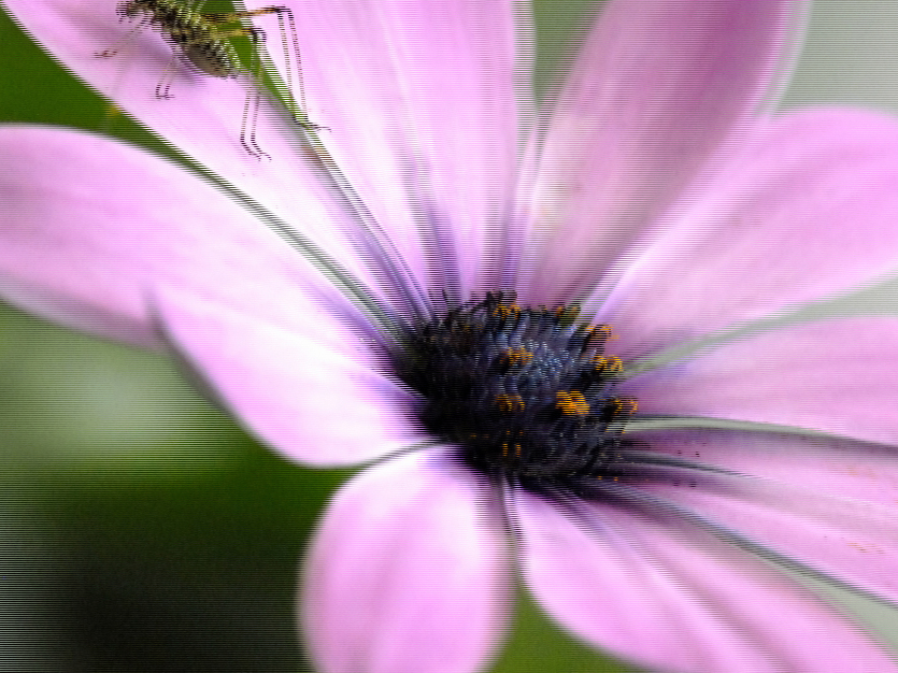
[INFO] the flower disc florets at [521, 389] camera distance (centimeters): 9
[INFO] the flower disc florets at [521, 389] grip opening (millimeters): 11
